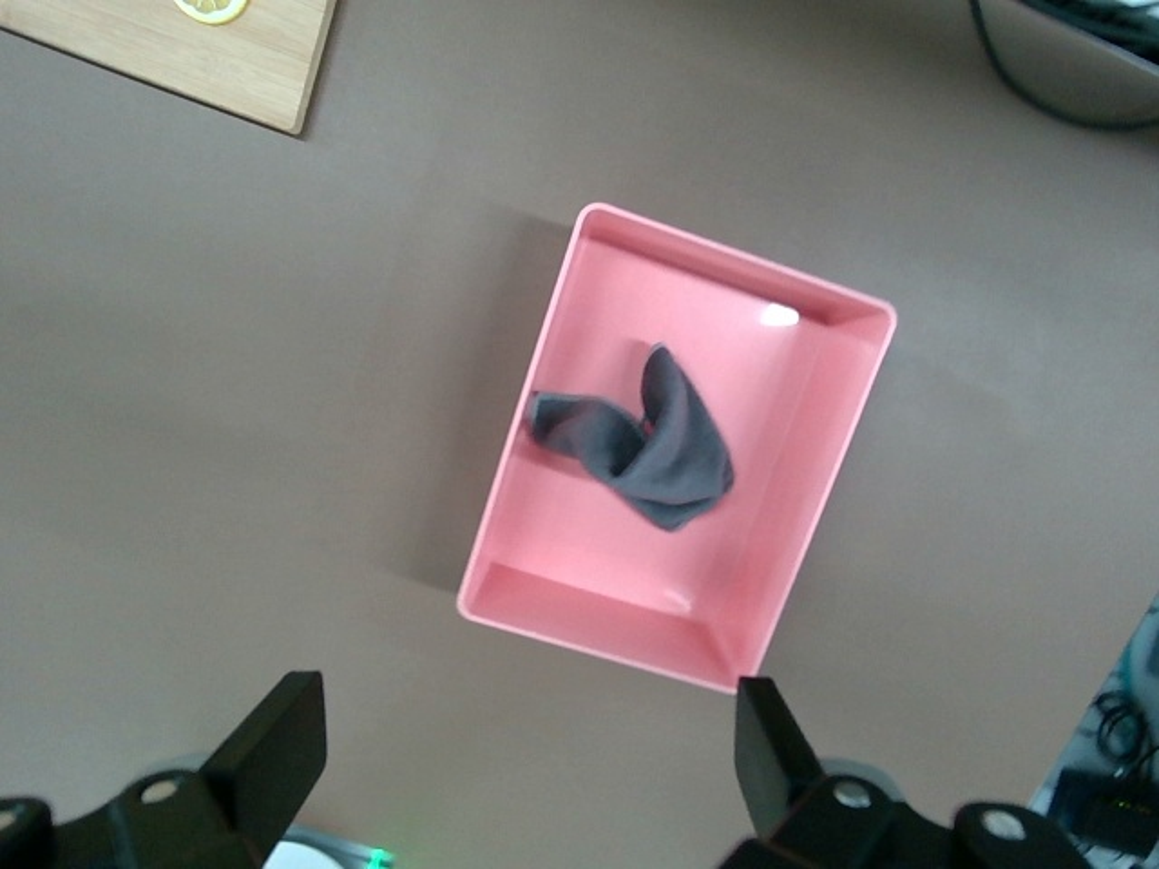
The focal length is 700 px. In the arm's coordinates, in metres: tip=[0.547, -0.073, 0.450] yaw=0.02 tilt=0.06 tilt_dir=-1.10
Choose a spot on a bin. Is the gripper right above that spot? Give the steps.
Bin: pixel (803, 506)
Going straight down, the gripper lands at: (552, 419)
Gap right in the image ~ 0.195 m
Gap up in the image ~ -0.062 m
Image right, in the arm's axes = (cos(yaw), sin(yaw)) = (cos(0.02), sin(0.02)) = (1.000, 0.020)
Image up, in the arm's axes = (-sin(yaw), cos(yaw)) = (-0.020, 1.000)
Move = gap right * image right + gap up * image up = 0.195 * (1.000, 0.020) + (-0.062) * (-0.020, 1.000) = (0.196, -0.058) m
New position = tip + move = (0.547, -0.073) + (0.196, -0.058) = (0.743, -0.131) m
Distance to move = sqrt(0.196**2 + (-0.058)**2) = 0.204 m
Lined up (within 0.02 m)? 0.204 >= 0.02, so no
